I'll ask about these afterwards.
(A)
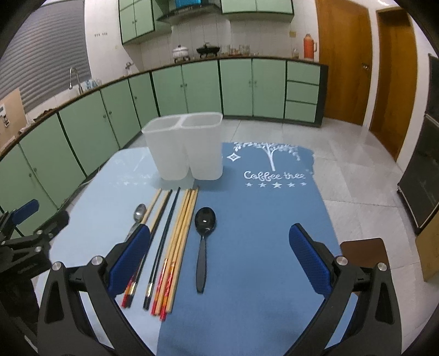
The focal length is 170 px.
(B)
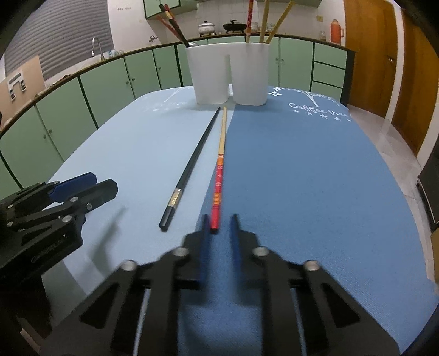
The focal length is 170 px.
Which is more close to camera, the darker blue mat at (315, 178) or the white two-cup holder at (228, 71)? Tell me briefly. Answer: The darker blue mat, it seems.
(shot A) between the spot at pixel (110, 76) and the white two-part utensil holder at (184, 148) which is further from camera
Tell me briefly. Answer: Farther: the spot at pixel (110, 76)
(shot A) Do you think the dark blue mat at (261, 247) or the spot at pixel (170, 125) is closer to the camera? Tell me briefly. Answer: The dark blue mat at (261, 247) is the nearer one.
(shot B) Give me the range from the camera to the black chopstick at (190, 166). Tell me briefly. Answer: Maybe 17.6 cm.
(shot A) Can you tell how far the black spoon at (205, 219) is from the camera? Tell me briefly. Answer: That's 25.4 cm.
